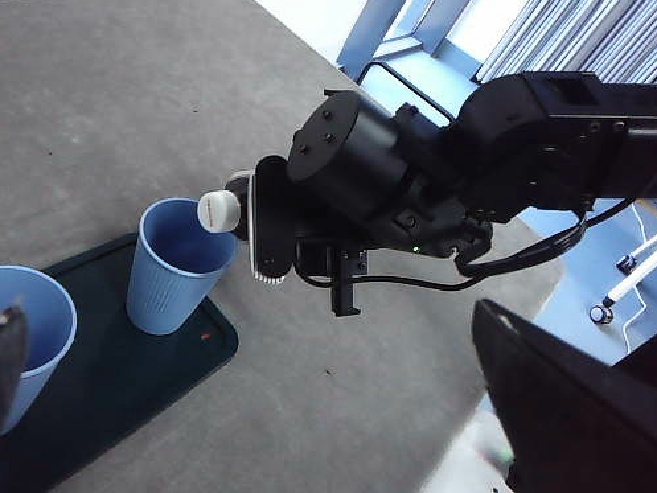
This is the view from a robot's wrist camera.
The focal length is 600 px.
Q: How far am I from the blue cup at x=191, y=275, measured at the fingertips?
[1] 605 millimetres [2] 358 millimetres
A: [2] 358 millimetres
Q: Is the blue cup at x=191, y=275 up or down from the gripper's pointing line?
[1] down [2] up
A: [1] down
